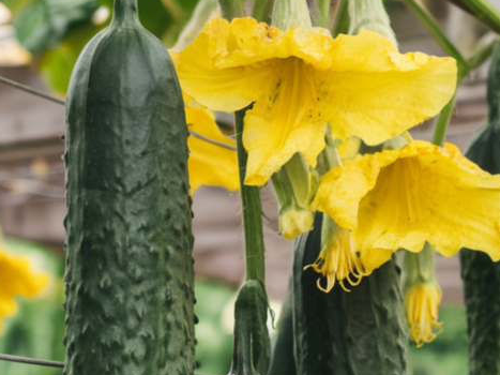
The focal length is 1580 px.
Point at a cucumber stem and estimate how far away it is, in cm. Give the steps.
Position in the image: (251, 212)
Edge pixels: (240, 109), (261, 283)
Size in pixels = √((261 - 240)² + (283 - 109)²) = 175 px
Actual size ≈ 5.6 cm
Depth = focal length · actual size / size in pixels = 1580 · 5.6 / 175 = 50.6 cm
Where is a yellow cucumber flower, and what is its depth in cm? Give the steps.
Position in the image: (308, 86)
Edge pixels: (179, 77), (451, 95)
Size in pixels = √((451 - 179)² + (95 - 77)²) = 273 px
Actual size ≈ 8.1 cm
Depth = focal length · actual size / size in pixels = 1580 · 8.1 / 273 = 46.9 cm
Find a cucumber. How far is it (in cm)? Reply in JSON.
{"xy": [120, 366], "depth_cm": 46.3}
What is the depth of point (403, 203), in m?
0.509
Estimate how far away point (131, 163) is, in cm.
47.1
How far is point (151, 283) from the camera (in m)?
0.469
